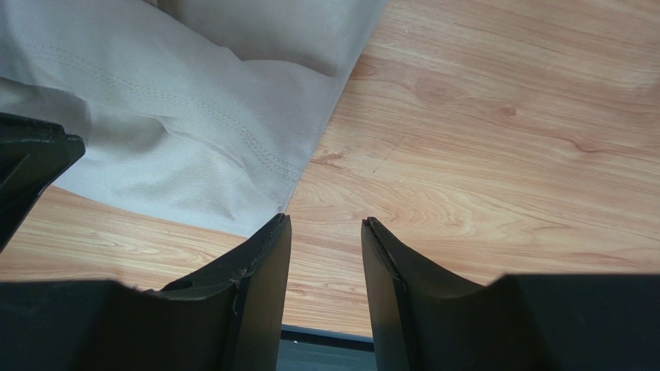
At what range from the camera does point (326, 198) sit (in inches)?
9.37

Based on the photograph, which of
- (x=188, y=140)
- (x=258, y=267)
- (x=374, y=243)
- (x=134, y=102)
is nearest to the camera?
(x=258, y=267)

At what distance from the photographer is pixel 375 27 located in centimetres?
17.0

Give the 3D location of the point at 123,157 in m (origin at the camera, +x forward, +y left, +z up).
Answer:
(0.201, 0.123, 0.017)

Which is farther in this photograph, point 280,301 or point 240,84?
point 240,84

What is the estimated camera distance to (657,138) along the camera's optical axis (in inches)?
7.92

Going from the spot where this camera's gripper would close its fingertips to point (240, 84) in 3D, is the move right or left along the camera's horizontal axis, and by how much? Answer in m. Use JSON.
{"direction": "left", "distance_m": 0.041}

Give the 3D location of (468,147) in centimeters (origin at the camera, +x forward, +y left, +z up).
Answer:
(21.0, -9.0, 2.3)

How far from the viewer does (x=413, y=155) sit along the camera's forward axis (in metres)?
0.21

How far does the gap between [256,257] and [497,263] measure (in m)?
0.24

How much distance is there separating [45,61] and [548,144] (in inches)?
10.64

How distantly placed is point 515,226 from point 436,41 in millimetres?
155

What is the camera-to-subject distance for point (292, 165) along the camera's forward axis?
7.43 inches

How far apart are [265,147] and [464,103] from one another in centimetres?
11.7

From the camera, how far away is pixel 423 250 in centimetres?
26.7

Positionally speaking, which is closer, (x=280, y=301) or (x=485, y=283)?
(x=280, y=301)

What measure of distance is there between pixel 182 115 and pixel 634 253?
34.3 centimetres

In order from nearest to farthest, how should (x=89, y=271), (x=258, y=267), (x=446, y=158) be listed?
(x=258, y=267)
(x=446, y=158)
(x=89, y=271)

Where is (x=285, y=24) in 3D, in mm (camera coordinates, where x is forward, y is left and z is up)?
(171, 21, 82)

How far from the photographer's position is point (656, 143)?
0.20m

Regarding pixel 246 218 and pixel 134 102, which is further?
pixel 246 218

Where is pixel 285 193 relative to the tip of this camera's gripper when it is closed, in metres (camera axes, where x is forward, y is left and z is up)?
(0.059, 0.024, 0.012)

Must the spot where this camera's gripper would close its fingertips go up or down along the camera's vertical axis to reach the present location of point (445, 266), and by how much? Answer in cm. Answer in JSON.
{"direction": "down", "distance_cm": 5.1}

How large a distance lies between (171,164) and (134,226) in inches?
3.60

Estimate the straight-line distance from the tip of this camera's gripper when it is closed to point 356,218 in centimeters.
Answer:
10.2

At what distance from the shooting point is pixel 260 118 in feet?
0.56

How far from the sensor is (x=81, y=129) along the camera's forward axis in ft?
0.62
